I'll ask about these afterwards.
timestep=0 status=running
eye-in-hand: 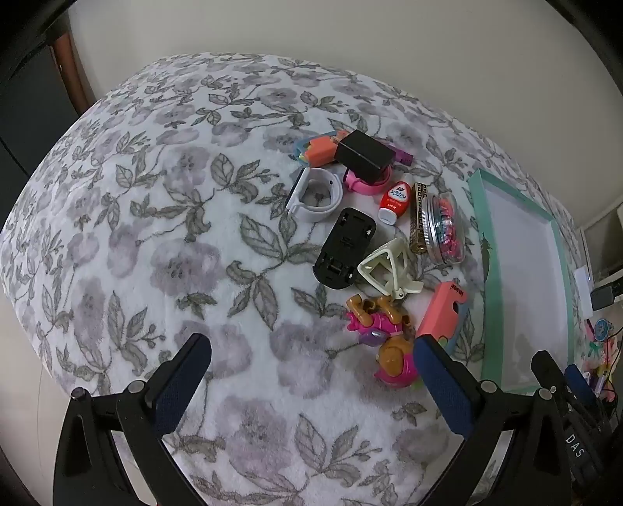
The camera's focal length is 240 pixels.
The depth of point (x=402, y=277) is 192 millimeters.
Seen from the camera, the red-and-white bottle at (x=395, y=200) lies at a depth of 223 millimeters.
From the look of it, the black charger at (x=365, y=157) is 206 millimeters from the camera.
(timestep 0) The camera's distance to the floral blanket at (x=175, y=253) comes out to 198 millimeters.
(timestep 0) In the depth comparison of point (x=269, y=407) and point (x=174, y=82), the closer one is point (x=269, y=407).
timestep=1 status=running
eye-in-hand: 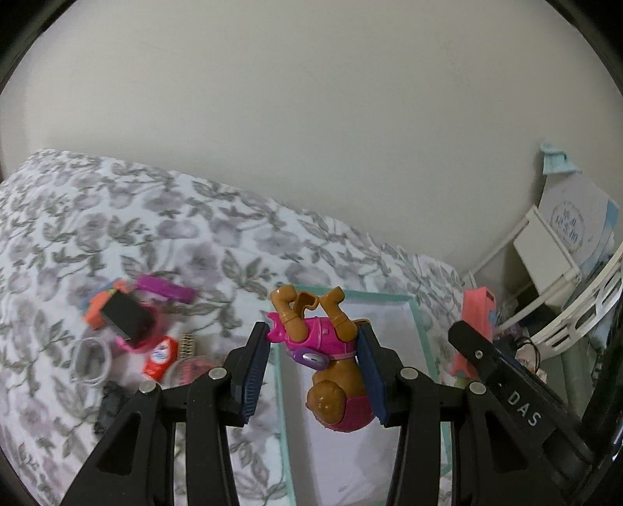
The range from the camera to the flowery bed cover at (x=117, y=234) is 267 millimeters.
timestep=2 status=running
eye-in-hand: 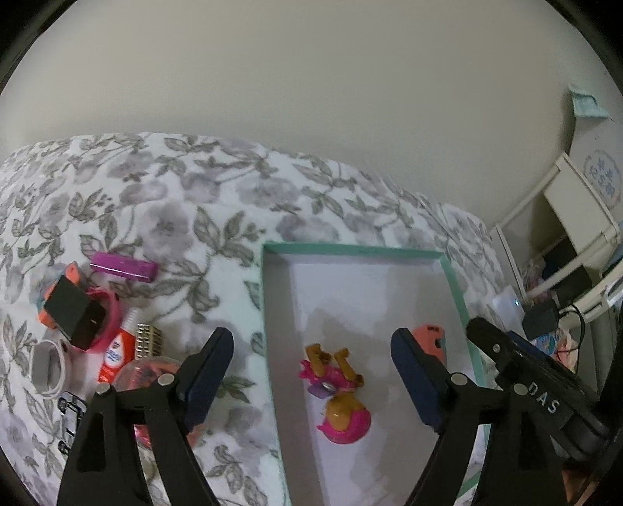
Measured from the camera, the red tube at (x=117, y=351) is 131 millimeters away.
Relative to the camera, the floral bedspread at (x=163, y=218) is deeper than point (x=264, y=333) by 52 millimeters.
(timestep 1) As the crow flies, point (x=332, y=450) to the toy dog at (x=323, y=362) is 196 millimeters.
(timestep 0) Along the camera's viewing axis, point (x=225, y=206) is 221 millimeters out.
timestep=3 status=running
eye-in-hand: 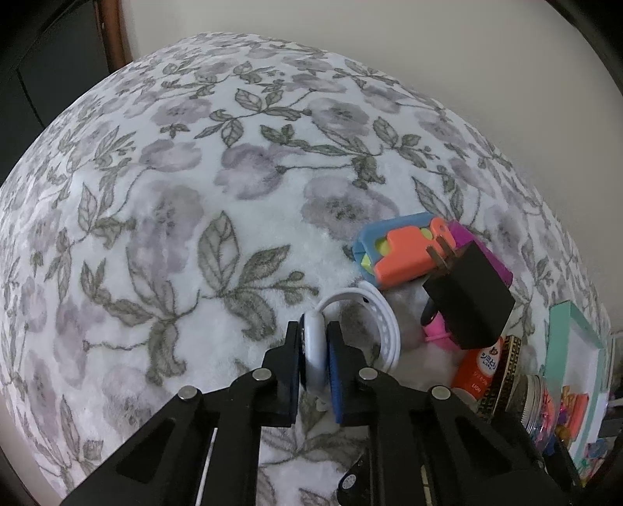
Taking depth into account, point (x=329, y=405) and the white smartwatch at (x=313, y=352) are 48 millimeters apart.
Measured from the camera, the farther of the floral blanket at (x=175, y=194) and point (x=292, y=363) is the floral blanket at (x=175, y=194).
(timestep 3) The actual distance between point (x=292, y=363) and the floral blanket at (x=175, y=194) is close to 139 millimeters.
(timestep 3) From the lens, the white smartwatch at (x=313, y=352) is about 95 millimeters away.
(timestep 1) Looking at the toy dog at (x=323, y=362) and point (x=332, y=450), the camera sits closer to the toy dog at (x=323, y=362).
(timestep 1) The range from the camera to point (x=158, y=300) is 245 millimeters.
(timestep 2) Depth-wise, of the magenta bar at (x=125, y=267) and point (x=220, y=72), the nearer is the magenta bar at (x=125, y=267).
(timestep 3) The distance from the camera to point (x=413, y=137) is 209 millimeters.
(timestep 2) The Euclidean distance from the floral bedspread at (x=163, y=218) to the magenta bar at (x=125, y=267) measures 69 millimeters.
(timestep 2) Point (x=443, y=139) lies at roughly 319 millimeters from the camera.
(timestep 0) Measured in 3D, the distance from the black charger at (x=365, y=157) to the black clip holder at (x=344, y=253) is 97 millimeters.
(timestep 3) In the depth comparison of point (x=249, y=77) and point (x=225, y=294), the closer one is point (x=225, y=294).
